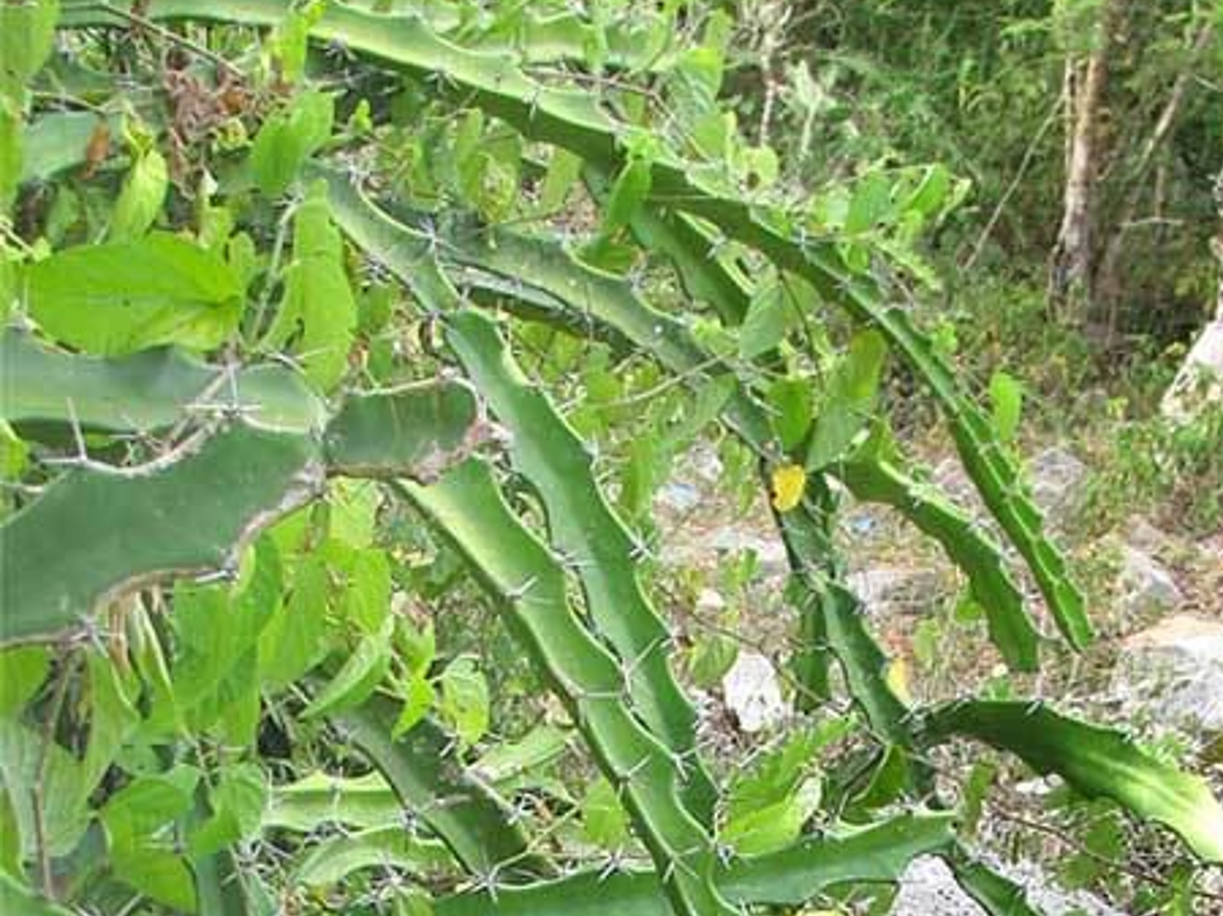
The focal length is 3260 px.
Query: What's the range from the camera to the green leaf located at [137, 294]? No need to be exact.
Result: Approximately 42 inches
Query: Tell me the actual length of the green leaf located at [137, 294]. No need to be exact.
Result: Approximately 3 inches
